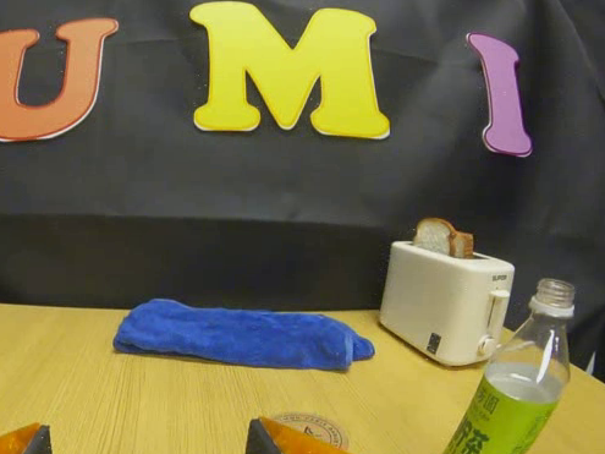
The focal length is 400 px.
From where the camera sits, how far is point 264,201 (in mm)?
595

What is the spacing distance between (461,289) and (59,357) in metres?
0.503

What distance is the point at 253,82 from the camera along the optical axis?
1.973 feet

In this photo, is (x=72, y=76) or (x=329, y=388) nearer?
(x=329, y=388)

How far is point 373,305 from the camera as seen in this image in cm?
67.5

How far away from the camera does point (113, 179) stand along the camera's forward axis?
54.7 centimetres

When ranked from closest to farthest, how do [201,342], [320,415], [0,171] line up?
[320,415] → [201,342] → [0,171]

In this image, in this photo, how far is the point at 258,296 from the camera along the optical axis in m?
0.611

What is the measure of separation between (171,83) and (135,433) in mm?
570

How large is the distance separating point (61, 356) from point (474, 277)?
0.518 m

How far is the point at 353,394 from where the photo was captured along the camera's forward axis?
0.389m

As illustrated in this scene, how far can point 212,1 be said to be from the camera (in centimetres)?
59.4

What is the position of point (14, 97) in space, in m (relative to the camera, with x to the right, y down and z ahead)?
(-0.473, -0.289, 0.520)

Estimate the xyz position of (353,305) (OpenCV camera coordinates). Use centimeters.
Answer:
(9.4, 14.6, 66.3)

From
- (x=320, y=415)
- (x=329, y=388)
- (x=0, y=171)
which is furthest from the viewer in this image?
(x=0, y=171)

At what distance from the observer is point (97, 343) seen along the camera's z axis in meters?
0.432

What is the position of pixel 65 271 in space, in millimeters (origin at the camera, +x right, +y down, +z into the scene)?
(-374, 76, 533)

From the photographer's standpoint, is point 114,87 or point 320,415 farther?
point 114,87

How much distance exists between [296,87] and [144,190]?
0.313m

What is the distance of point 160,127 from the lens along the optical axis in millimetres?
570

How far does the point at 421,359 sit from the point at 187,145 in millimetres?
489

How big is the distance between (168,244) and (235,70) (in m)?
0.342

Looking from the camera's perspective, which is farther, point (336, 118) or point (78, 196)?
point (336, 118)
